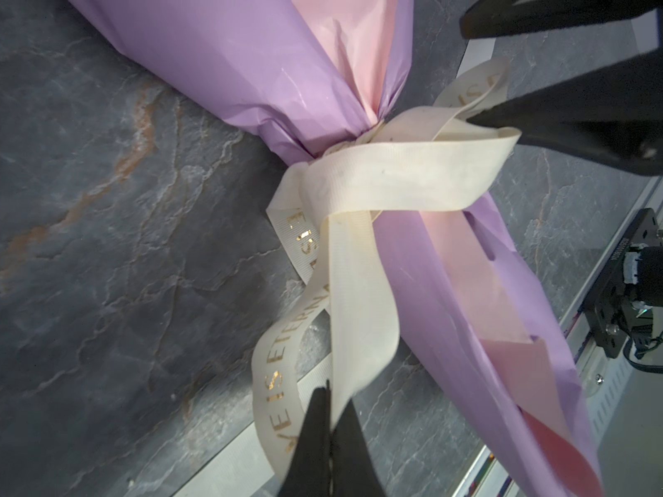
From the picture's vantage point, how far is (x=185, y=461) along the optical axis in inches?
4.92

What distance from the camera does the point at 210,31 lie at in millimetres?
90

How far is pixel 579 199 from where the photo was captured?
0.968 ft

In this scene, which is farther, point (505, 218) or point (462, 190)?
point (505, 218)

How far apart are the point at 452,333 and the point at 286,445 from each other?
0.077 m

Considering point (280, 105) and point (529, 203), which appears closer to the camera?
point (280, 105)

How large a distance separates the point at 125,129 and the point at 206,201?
0.042 m

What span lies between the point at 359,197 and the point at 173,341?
0.102m

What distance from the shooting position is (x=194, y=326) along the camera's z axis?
12.8 cm

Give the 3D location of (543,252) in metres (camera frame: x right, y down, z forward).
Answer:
(0.193, 0.003, 0.261)

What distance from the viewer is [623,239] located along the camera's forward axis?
33.8cm

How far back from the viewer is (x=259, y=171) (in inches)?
5.70

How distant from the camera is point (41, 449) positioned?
10.4 centimetres

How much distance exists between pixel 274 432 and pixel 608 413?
400 millimetres

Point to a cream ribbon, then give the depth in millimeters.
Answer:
(395,172), 103 millimeters

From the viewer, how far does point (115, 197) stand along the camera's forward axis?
0.382ft

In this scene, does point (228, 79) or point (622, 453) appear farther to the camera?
point (622, 453)

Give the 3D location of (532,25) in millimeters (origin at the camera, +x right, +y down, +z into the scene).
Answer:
(92, -95, 129)
